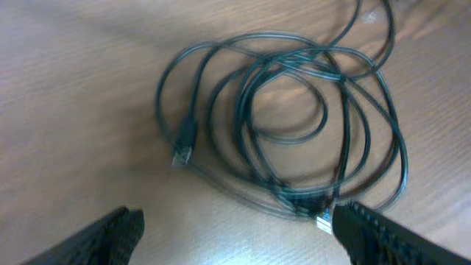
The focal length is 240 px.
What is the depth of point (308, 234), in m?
0.193
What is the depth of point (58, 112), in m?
0.191
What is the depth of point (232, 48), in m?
0.230
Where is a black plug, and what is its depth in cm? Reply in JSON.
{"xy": [185, 143], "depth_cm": 19.7}
